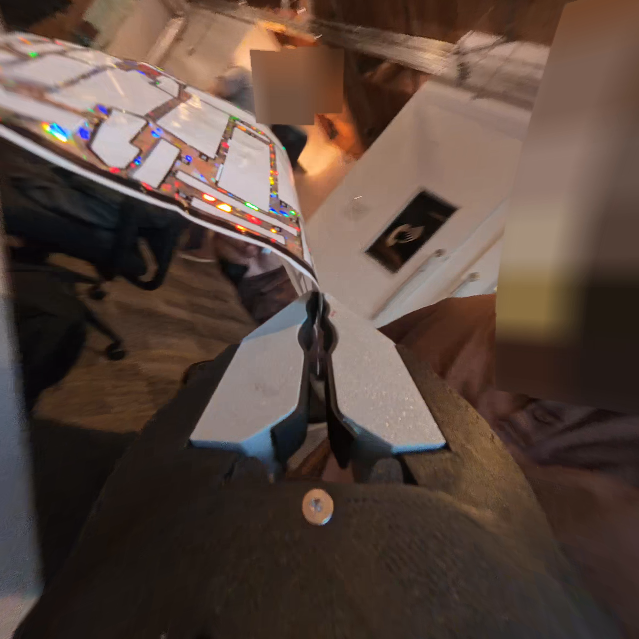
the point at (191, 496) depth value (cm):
5
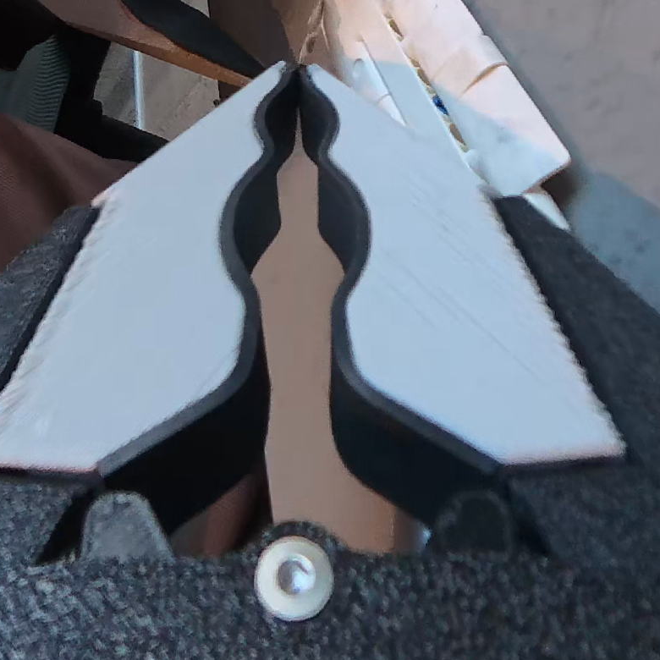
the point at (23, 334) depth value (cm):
8
